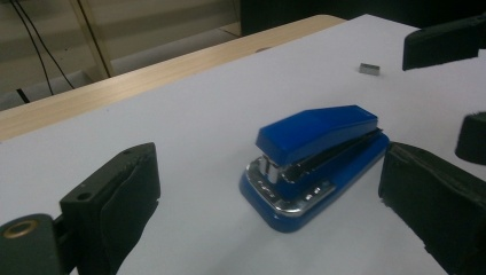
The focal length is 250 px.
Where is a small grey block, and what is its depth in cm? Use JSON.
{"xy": [368, 69], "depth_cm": 31.6}
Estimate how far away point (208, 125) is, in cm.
24.4
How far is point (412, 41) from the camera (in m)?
0.154
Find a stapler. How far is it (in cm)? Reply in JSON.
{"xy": [322, 146], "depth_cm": 15.9}
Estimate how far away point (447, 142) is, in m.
0.228
